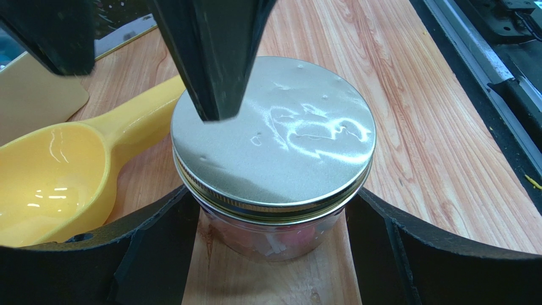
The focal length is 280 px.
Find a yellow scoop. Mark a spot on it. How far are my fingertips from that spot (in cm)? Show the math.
Where the fingertips would meet: pixel (273, 190), depth ≈ 14.9 cm
Yellow scoop: pixel (62, 162), depth ≈ 14.3 cm
Forward = object depth - fingertip depth = 14.3 - 14.9 = -0.6 cm
Right of the fingertips ≈ -11.1 cm
Down from the fingertips ≈ -1.5 cm
Total distance = sqrt(forward^2 + right^2 + down^2) = sqrt((-0.6)^2 + (-11.1)^2 + (-1.5)^2) = 11.2 cm
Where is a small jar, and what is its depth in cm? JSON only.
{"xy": [273, 164], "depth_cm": 9.4}
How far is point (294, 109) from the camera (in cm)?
10.8
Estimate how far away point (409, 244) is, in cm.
7.8
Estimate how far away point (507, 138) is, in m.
0.22
